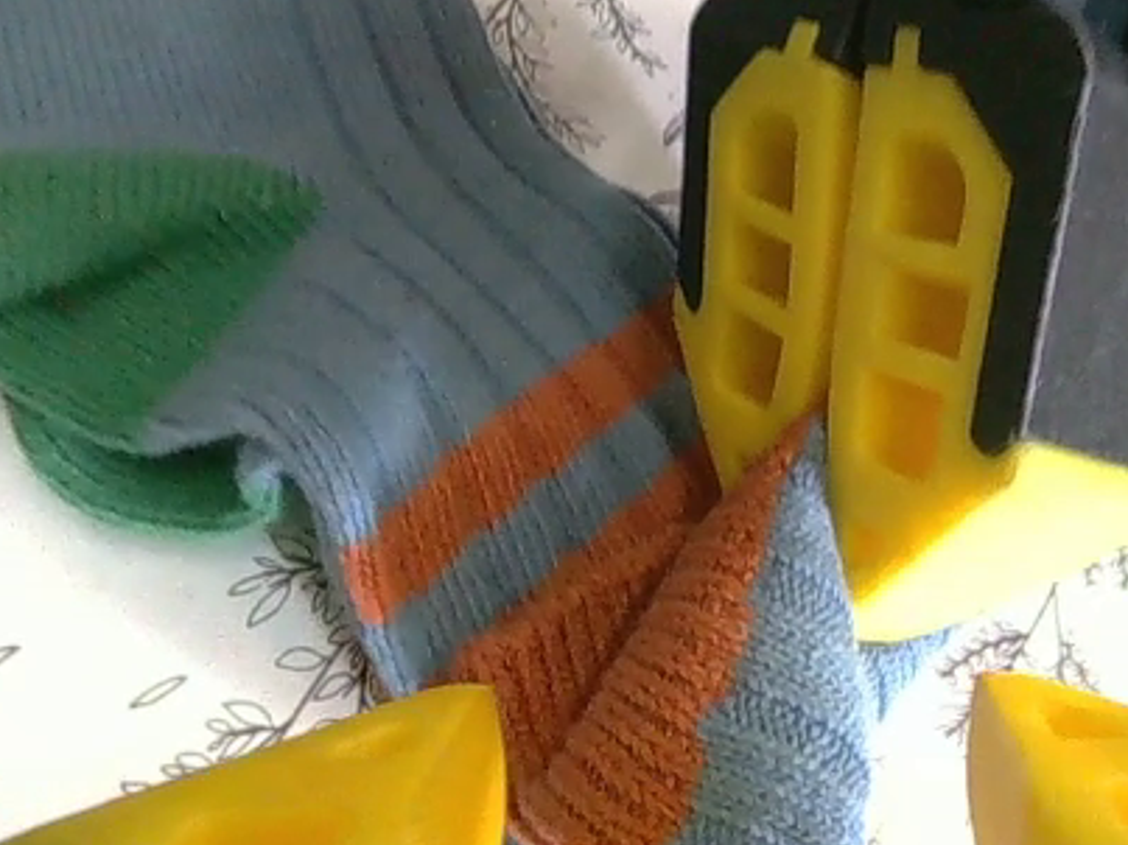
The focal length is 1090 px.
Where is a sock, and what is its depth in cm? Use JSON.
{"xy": [284, 247], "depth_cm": 14.0}
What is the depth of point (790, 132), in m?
0.120
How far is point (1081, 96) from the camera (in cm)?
8.7
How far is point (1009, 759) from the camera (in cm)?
7.8
